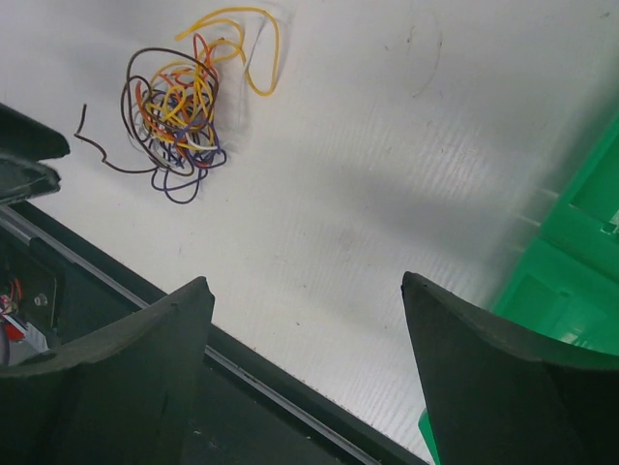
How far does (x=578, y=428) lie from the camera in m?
0.056

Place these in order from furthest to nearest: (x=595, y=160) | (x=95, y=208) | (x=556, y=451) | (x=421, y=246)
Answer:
(x=95, y=208) → (x=421, y=246) → (x=595, y=160) → (x=556, y=451)

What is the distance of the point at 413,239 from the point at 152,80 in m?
0.222

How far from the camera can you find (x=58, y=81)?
34.2cm

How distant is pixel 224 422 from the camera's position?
12.31 inches

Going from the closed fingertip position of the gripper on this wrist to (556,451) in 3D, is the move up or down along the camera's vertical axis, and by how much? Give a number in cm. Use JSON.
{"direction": "down", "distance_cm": 1.8}

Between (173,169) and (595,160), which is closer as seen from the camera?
(595,160)

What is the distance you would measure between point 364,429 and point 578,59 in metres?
0.248

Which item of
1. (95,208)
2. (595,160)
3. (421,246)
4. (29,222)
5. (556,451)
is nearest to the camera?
(556,451)

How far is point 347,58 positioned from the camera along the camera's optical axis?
0.725 feet

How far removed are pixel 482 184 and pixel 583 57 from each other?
0.231 ft

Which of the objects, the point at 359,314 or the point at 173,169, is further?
the point at 173,169

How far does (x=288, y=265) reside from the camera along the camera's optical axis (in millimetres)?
263

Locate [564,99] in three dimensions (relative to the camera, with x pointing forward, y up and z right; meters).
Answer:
(0.178, 0.066, 0.121)

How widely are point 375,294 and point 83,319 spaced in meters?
0.311

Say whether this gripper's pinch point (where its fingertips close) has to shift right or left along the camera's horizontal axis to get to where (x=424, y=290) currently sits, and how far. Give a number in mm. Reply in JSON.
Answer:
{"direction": "right", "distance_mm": 39}

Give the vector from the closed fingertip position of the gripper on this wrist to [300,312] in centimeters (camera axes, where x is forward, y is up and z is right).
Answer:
(11.6, -3.5, -0.6)

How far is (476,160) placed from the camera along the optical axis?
20.0 cm

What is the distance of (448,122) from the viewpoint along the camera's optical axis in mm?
203

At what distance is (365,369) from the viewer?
0.821ft

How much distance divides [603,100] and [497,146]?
0.153 ft

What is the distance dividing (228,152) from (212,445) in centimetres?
24.6

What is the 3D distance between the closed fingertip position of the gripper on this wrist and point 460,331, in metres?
0.068

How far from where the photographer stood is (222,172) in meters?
0.275

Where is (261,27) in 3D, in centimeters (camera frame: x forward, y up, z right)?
(24.2, 13.6, -3.2)

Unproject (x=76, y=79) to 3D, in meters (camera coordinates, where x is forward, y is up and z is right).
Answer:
(0.330, 0.139, -0.207)

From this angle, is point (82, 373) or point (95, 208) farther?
point (95, 208)
